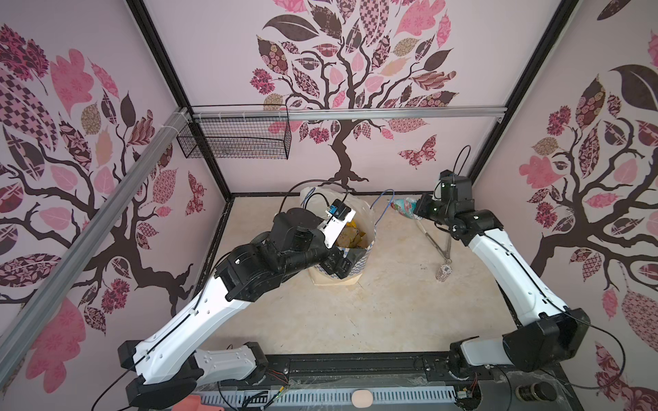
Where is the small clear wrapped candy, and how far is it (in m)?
(445, 270), 0.902 m
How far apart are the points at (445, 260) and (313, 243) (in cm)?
70.9
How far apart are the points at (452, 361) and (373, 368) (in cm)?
23.5
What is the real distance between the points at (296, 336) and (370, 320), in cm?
25.8
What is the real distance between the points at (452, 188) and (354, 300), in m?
0.531
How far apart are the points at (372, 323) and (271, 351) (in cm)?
34.7
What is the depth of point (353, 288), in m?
0.932
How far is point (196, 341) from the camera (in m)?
0.395
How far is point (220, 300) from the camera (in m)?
0.376
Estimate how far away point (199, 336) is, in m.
0.393
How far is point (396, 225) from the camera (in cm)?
110.5
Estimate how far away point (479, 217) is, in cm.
53.9
